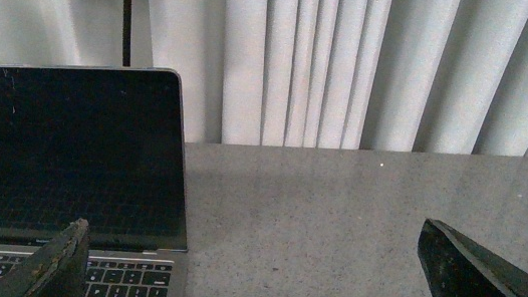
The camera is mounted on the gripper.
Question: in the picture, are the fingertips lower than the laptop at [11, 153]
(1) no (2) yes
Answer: 2

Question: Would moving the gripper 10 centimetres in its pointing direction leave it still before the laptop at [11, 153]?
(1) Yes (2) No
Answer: 1

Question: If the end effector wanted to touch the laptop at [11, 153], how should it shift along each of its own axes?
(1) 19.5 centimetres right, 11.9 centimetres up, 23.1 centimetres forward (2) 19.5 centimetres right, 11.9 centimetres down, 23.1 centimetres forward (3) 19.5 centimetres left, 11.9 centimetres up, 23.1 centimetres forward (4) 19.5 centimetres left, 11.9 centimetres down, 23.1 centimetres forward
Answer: 4

